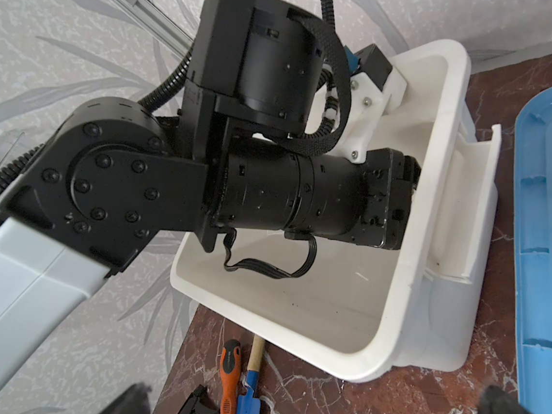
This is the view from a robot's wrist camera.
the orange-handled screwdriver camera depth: 488 mm
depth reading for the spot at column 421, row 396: 301 mm
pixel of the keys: not in the image
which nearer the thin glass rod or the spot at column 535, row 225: thin glass rod not found
